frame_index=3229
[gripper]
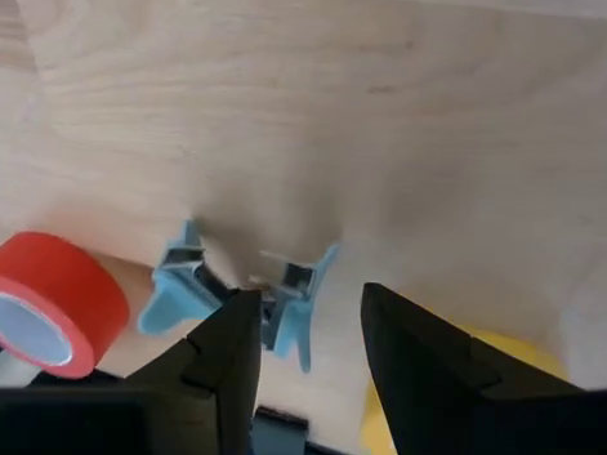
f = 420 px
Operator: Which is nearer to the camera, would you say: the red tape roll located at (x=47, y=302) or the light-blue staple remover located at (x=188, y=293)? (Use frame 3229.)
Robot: the light-blue staple remover
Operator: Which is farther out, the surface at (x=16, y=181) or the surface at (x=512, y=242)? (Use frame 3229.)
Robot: the surface at (x=16, y=181)
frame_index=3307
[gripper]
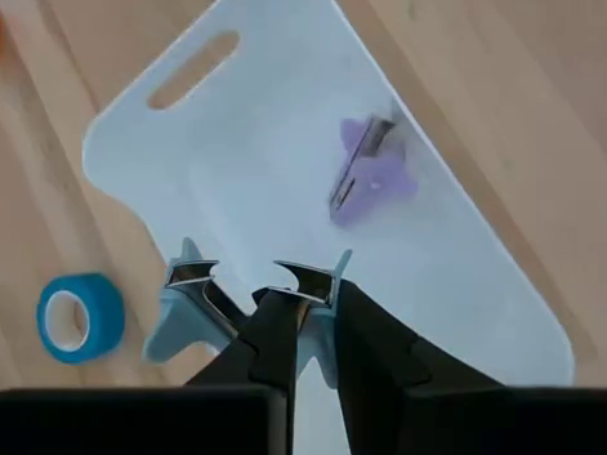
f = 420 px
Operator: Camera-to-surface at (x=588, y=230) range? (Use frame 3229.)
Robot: around 4.1 in
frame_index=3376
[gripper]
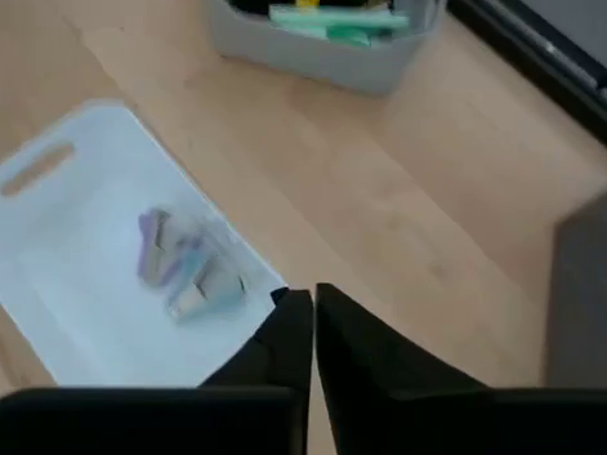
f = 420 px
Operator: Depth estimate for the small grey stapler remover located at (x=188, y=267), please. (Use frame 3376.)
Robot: around 11.4 in
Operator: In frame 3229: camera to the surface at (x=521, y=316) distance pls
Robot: around 4.9 in
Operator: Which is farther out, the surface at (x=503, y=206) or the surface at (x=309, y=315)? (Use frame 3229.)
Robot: the surface at (x=309, y=315)
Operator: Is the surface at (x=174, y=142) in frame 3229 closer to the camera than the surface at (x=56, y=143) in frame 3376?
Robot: yes
